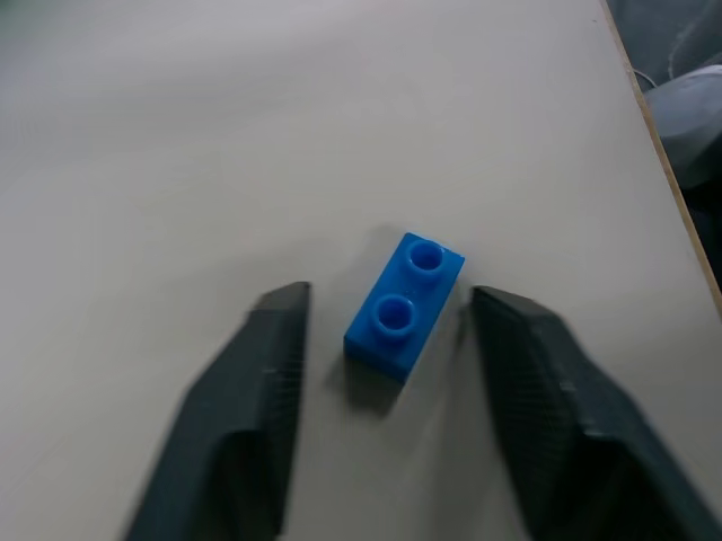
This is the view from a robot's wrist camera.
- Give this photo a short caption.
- Toy brick between gripper fingers
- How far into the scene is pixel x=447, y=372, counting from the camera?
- The camera is separated from pixel x=447, y=372 by 0.096 m.
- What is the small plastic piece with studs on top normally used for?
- Building toy models
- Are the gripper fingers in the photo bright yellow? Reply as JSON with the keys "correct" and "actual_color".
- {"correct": false, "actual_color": "black"}
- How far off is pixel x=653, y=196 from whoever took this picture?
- Pixel x=653, y=196 sits 0.117 m from the camera.
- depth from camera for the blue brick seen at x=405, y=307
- The blue brick seen at x=405, y=307 has a depth from the camera of 0.092 m.
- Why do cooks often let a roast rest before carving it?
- Resting helps the meat hold on to its juices when it is cut.
